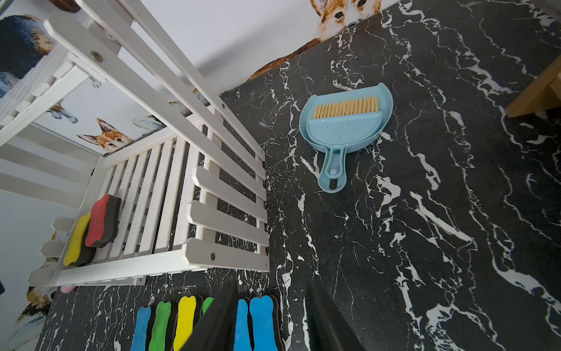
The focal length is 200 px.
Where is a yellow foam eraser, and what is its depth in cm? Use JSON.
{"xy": [74, 247], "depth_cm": 29.9}
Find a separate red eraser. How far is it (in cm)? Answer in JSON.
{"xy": [102, 233], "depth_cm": 28.7}
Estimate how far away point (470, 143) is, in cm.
25.2
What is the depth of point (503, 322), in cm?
18.7
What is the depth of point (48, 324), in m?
0.505
